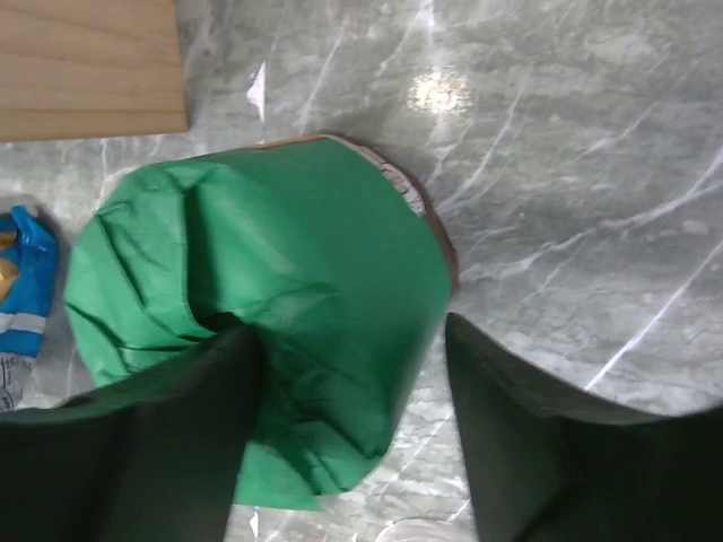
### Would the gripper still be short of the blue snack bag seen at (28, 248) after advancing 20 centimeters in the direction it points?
no

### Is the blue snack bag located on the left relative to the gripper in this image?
yes

